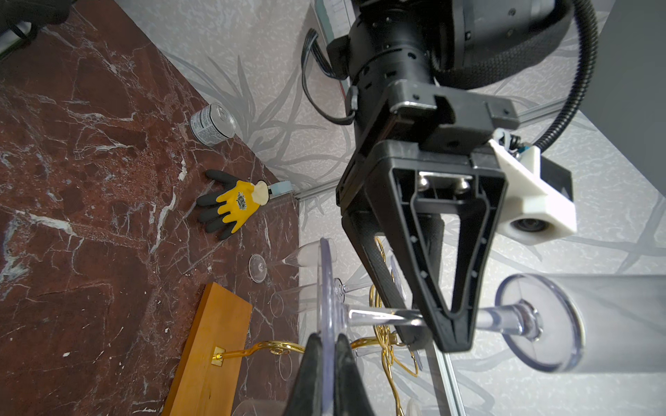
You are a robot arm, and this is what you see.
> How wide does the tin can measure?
9.2 cm.
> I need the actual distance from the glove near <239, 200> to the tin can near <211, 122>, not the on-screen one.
16.9 cm.
